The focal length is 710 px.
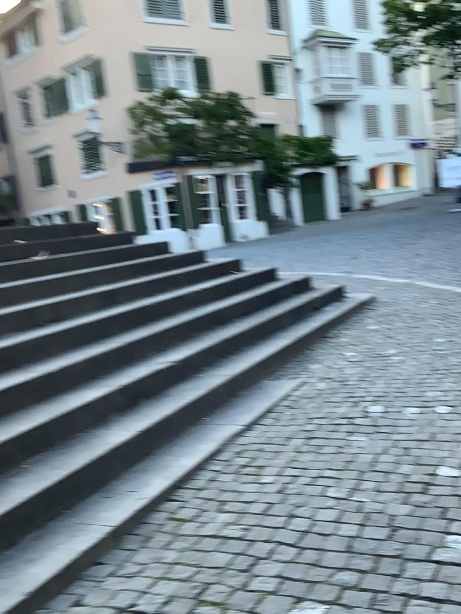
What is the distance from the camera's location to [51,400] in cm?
385

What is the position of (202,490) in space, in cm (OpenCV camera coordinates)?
(-13, 84, 324)

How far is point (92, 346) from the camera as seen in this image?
185 inches

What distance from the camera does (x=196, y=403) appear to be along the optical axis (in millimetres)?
4363

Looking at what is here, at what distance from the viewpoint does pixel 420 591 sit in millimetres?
2235

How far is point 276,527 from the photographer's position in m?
2.81

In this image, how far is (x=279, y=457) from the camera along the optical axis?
3.55m

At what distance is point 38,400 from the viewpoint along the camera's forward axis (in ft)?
12.6

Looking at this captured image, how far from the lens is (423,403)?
4122 mm

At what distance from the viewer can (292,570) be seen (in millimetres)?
2454

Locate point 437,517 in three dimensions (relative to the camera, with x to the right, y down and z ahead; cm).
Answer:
(80, 82, 272)

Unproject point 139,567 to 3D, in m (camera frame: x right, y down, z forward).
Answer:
(-0.34, 0.96, 2.61)
